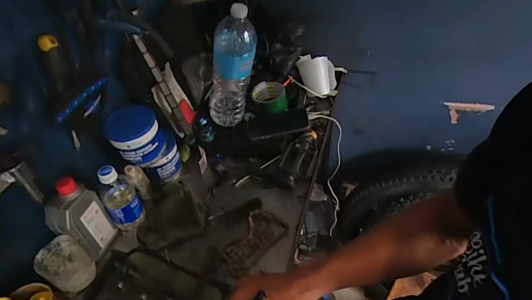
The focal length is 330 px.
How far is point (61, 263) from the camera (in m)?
0.559
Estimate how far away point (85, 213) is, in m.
0.589
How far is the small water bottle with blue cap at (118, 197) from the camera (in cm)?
65.6
